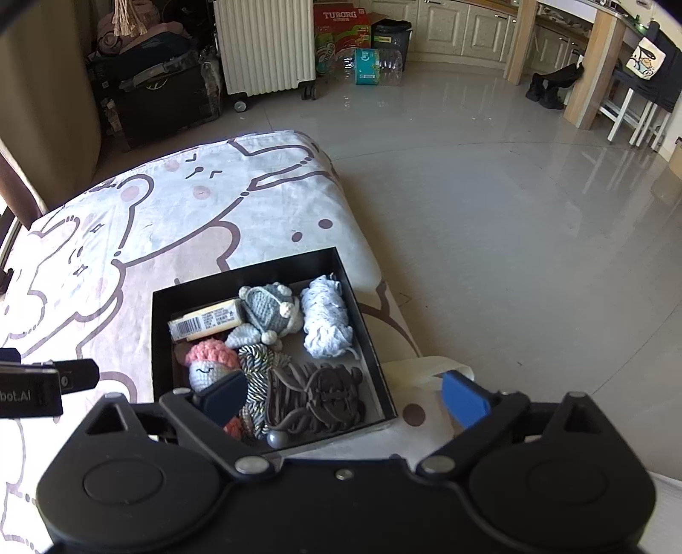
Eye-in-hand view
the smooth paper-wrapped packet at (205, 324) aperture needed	0.03 m.
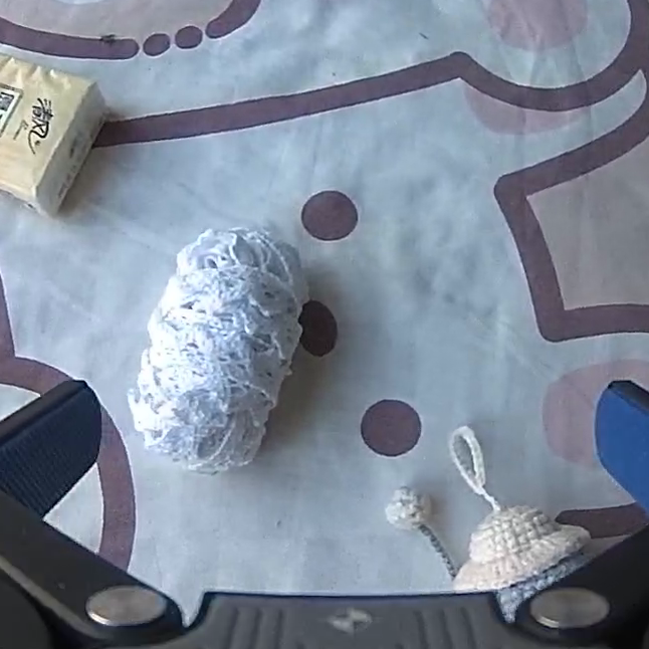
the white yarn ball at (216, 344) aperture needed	0.05 m.
